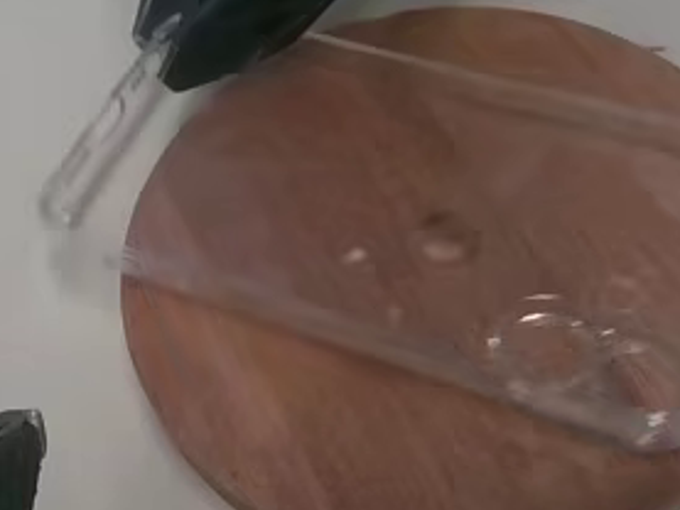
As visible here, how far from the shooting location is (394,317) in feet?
0.66

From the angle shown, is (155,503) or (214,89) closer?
(155,503)

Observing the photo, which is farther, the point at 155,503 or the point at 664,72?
the point at 664,72

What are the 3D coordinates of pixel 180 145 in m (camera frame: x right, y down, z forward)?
(-0.038, -0.026, 0.233)

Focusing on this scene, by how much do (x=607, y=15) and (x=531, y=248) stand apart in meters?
0.08

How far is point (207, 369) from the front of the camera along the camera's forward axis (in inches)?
7.88

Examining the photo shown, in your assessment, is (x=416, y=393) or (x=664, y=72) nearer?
(x=416, y=393)

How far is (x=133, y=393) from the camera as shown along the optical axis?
210 millimetres

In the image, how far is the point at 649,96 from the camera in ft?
0.74

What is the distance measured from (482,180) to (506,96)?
2.5cm

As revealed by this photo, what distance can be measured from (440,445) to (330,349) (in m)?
0.03

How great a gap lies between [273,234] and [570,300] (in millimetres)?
65

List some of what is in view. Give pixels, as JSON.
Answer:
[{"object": "clear plastic case", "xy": [457, 239]}]

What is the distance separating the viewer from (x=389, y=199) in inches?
8.54

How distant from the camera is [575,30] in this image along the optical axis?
0.24 meters

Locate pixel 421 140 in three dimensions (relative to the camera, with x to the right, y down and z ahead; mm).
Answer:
(18, -26, 225)

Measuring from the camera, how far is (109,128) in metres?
0.25

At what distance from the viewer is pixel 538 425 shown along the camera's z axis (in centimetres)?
18.5
